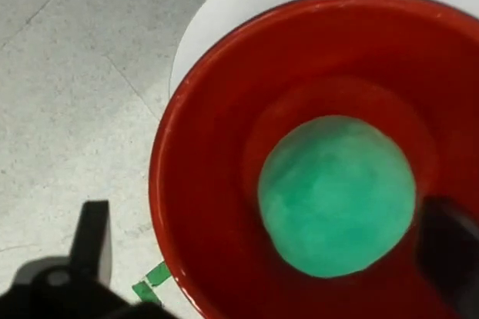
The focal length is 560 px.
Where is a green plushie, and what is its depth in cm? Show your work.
Position in the image: (337, 178)
Edge pixels: (302, 125), (371, 264)
Size in the image = sqrt((371 - 302)^2 + (264 - 125)^2) = 155 px
Actual size: about 6.0 cm
Distance = focal length * actual size / size in the image = 560 * 6.0 / 155 = 21.7 cm
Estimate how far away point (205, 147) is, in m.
0.255
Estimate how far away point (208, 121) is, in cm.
24.9
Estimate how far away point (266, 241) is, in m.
0.275
